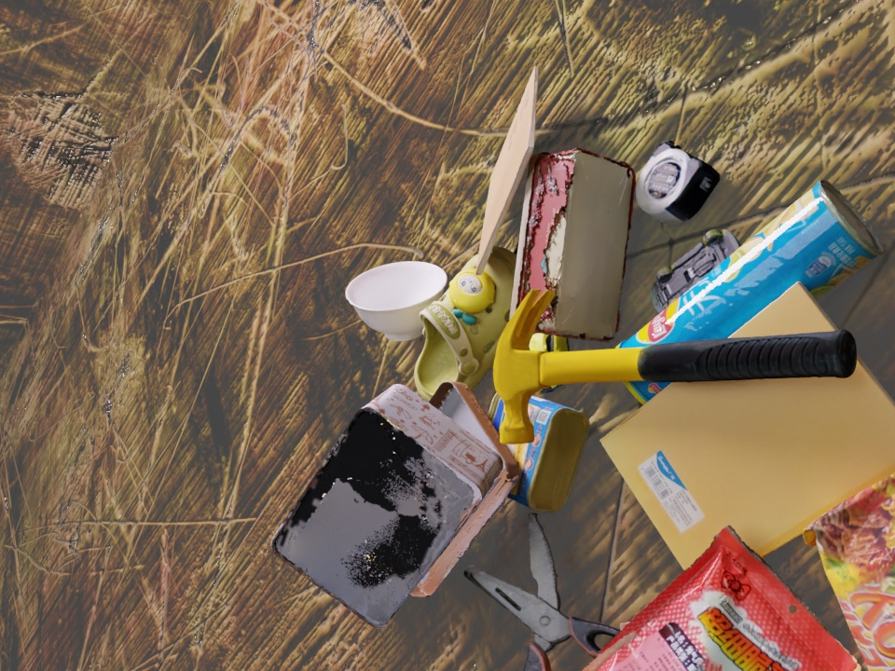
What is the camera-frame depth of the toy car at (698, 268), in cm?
71.6
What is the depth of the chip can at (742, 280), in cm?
65.8
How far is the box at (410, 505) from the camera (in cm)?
79.2
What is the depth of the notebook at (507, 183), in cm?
88.4
